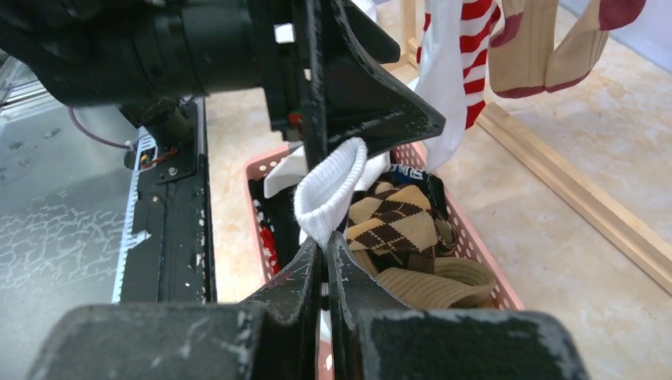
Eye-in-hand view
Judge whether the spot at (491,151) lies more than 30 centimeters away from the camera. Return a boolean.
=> true
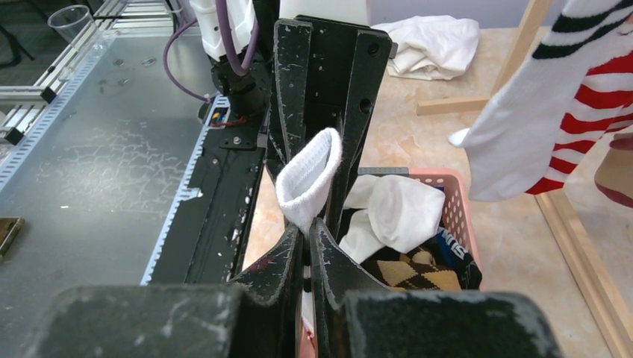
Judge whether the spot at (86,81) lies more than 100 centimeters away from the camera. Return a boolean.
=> false
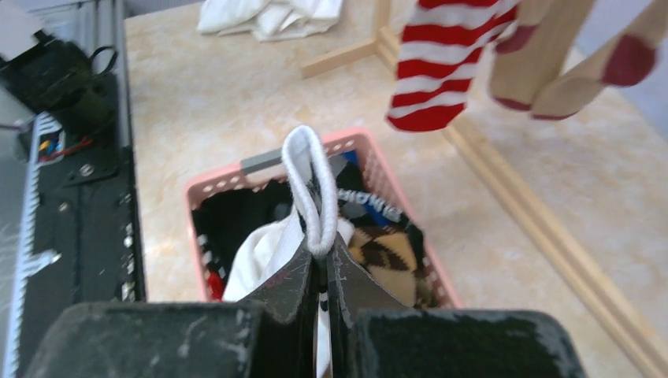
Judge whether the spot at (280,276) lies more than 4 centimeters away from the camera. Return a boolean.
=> true
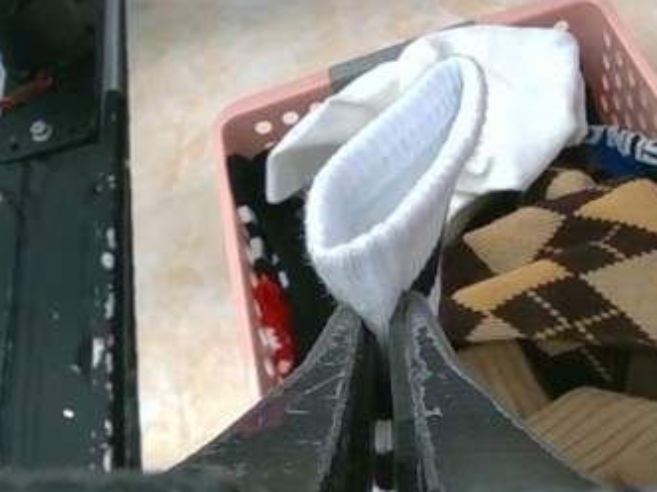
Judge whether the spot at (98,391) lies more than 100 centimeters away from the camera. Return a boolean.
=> false
